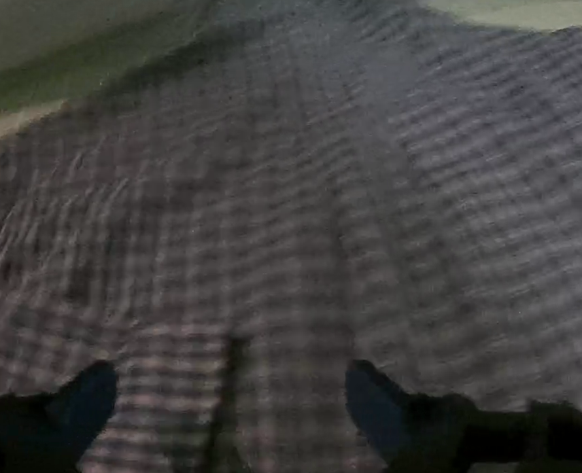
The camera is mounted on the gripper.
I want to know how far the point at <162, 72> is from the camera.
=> 36.7cm
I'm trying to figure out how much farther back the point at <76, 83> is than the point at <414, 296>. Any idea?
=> 18.0cm
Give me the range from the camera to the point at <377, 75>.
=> 34.0cm
